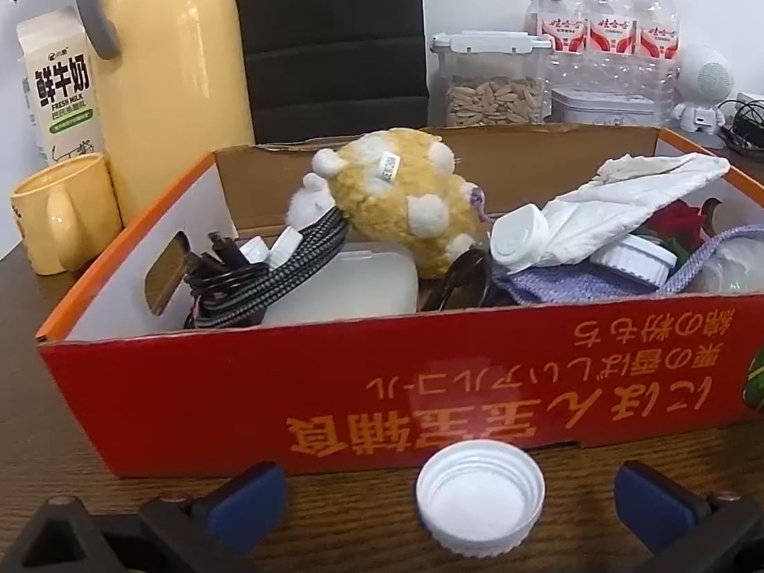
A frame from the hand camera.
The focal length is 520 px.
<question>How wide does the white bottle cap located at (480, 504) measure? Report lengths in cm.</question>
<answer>About 4 cm.</answer>
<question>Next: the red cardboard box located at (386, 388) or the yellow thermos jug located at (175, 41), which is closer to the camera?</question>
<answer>The red cardboard box, it seems.</answer>
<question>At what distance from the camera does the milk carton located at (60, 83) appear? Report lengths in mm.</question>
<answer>Approximately 358 mm.</answer>
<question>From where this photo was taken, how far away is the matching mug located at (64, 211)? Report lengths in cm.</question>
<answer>Around 29 cm.</answer>
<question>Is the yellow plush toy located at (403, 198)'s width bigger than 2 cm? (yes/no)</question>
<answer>yes</answer>
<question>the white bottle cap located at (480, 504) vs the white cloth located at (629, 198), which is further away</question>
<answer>The white cloth is farther.</answer>
